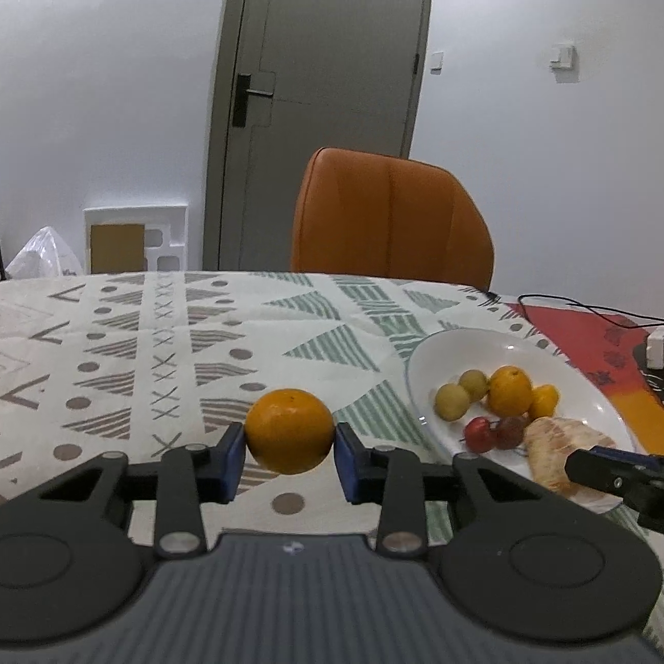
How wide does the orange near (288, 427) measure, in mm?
32 mm.
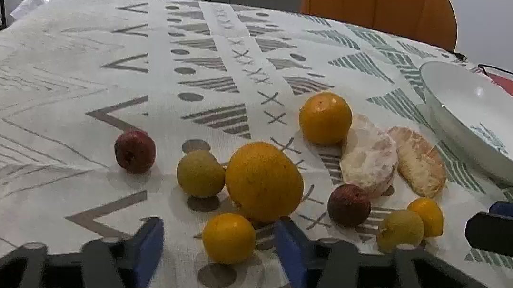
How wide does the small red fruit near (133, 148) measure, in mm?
25 mm.
